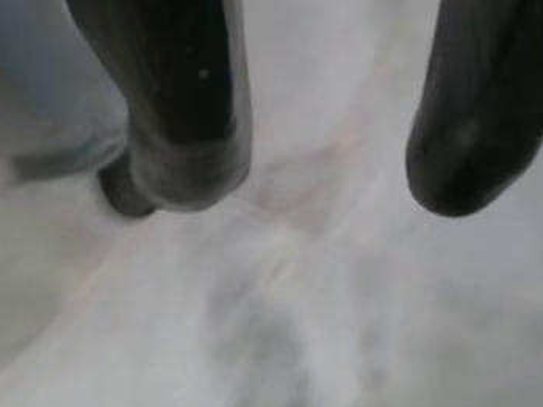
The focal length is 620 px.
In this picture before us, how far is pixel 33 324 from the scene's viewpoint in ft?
1.851

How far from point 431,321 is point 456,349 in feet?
0.136

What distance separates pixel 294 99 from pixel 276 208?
4.38 inches

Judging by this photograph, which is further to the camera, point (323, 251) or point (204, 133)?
point (323, 251)

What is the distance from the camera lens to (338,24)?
0.622 m

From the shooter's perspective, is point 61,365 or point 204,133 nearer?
point 204,133

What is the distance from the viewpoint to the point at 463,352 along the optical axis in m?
0.638

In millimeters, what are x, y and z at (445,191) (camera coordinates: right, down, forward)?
(26, -2, 92)

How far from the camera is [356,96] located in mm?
625

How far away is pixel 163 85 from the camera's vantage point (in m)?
0.064

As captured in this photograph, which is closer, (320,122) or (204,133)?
(204,133)

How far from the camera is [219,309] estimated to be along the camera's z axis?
59.4cm

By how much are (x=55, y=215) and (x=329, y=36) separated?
319mm

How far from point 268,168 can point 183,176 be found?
0.526 metres

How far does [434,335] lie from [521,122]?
0.593 m

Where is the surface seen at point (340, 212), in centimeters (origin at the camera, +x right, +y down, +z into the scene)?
(6.9, 0.9, 61.8)

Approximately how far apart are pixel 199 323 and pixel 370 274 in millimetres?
175

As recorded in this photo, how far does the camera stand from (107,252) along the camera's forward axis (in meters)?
0.579

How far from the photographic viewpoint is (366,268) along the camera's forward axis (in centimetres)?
62.0

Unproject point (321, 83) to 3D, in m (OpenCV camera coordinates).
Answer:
(0.050, -0.121, 0.620)

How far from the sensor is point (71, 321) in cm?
57.0
